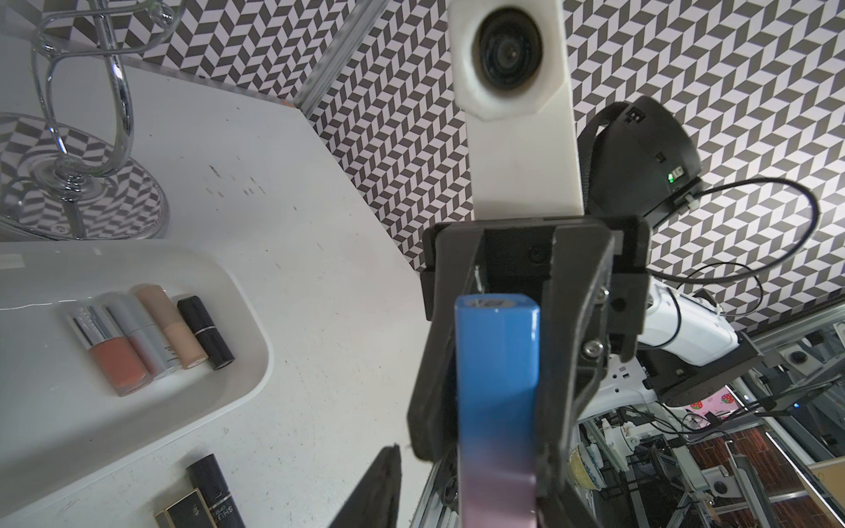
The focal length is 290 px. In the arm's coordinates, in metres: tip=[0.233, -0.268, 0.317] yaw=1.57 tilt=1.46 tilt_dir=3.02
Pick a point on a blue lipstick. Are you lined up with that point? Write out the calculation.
Blue lipstick: pixel (496, 365)
Spot straight below the gripper: (449, 451)
Offset right in the image: about -0.014 m (measured parallel to the ground, though from here the point appears right of the landing spot)
Offset up in the image: about 0.006 m
Image right, in the arm's axes = (cos(yaw), sin(yaw)) = (cos(1.57), sin(1.57)) = (0.001, 1.000)
Image up, in the arm's axes = (-sin(yaw), cos(yaw)) = (-1.000, 0.001)
Move = offset right * image right + offset up * image up = -0.014 * (0.001, 1.000) + 0.006 * (-1.000, 0.001) = (-0.006, -0.014) m
Target = tip + move = (0.233, -0.268) + (-0.006, -0.014) = (0.227, -0.282) m
Length of the move = sqrt((-0.006)^2 + (-0.014)^2) = 0.015 m
Lined up (within 0.02 m)? 0.015 < 0.02, so yes
